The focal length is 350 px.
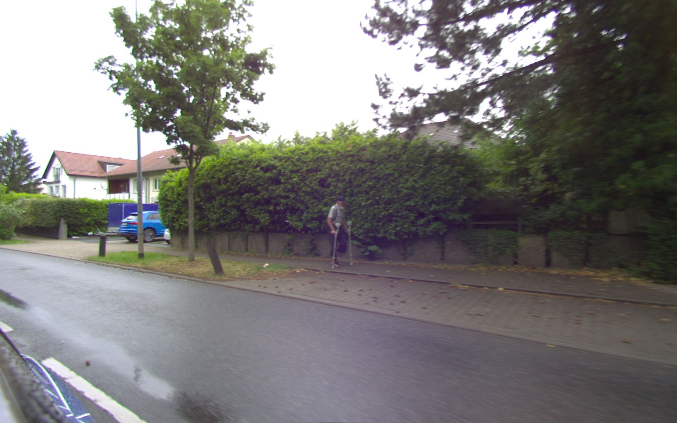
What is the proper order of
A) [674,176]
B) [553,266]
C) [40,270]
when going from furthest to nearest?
1. [40,270]
2. [553,266]
3. [674,176]

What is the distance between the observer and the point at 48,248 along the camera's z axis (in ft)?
54.9

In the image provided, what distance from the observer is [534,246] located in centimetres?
729

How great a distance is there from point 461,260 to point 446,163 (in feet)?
7.24

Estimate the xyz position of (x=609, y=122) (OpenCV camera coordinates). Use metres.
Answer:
(4.93, -1.53, 6.29)

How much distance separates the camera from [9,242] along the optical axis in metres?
20.3

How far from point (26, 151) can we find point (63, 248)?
5268 cm

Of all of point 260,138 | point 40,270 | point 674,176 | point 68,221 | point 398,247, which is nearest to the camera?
point 674,176

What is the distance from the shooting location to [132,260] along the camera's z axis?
11.0 meters

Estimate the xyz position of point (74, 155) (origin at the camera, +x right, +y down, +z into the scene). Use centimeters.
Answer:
(-3837, -794, 5217)

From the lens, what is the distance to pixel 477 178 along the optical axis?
8152 millimetres

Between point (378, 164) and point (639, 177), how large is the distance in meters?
5.25

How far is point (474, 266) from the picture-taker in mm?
7649

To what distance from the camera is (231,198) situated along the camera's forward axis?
485 inches

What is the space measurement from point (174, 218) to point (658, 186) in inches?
592

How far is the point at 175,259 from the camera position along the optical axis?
1049cm

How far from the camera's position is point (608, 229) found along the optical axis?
6698 mm

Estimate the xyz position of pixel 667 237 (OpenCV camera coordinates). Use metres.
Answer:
(5.34, 0.42, 5.63)

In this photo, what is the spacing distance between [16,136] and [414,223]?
69394 millimetres

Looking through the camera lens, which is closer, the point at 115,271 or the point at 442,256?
the point at 442,256

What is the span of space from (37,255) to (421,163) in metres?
15.5

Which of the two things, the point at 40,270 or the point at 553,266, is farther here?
the point at 40,270

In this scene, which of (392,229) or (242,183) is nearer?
(392,229)
